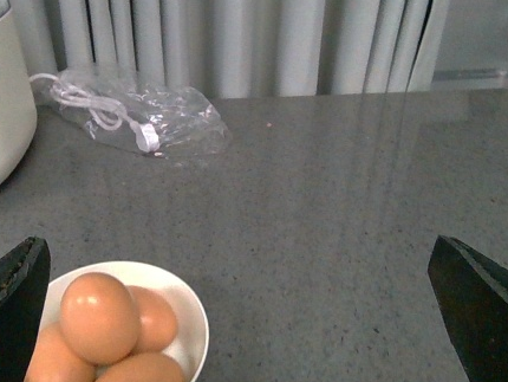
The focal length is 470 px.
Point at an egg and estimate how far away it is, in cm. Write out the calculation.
Location: (99, 322)
Endpoints: (78, 276), (119, 359)
Span in the image = sqrt((119 - 78)^2 + (359 - 276)^2) = 93 px
Real span: about 5.1 cm
Distance = focal length * real span / span in the image = 470 * 5.1 / 93 = 25.8 cm
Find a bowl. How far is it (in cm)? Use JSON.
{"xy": [188, 349], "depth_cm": 28.8}
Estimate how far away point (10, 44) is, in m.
0.460
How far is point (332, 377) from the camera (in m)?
0.297
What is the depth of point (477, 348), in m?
0.085
